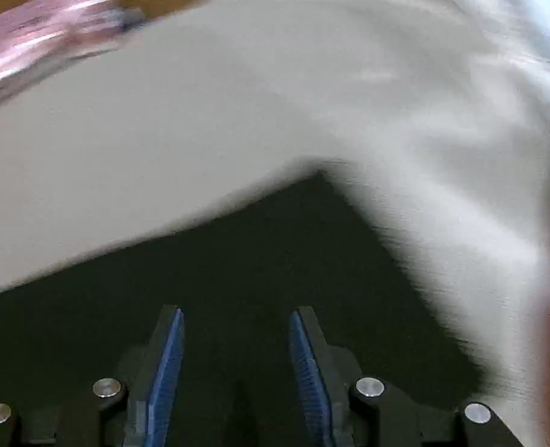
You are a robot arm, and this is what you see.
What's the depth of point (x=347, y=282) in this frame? 9.0 in, roughly.
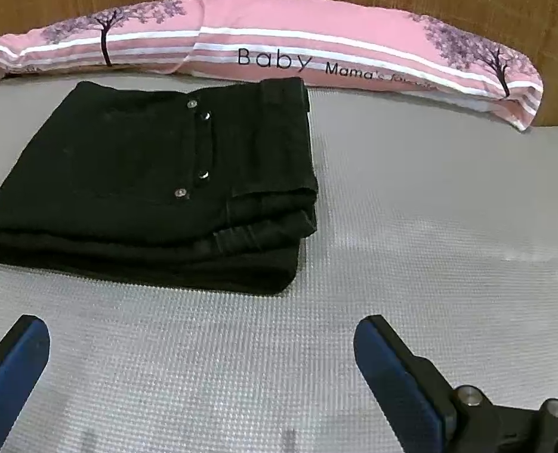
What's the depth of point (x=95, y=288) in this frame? 9.3 in, roughly.
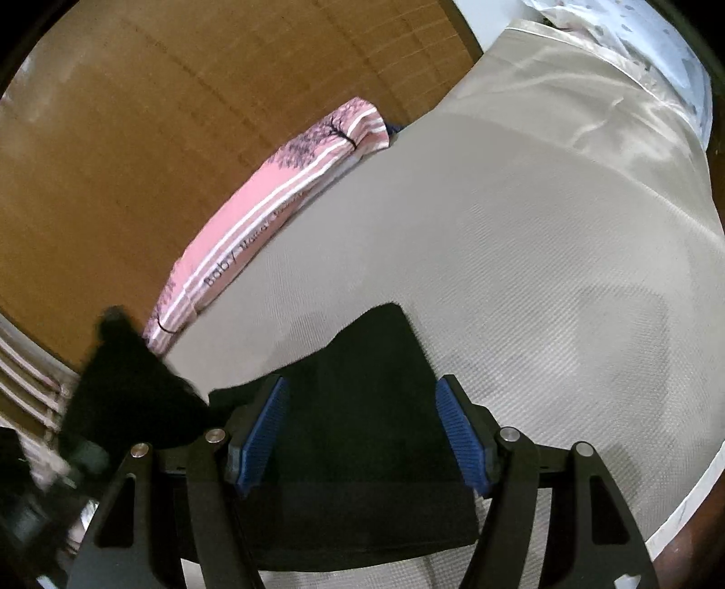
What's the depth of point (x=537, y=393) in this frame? 6.1 in, roughly.
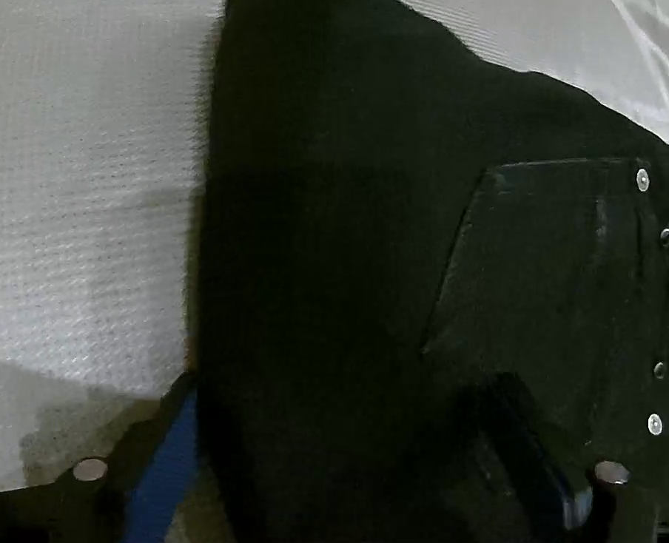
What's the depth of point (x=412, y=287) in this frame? 5.0 in, roughly.
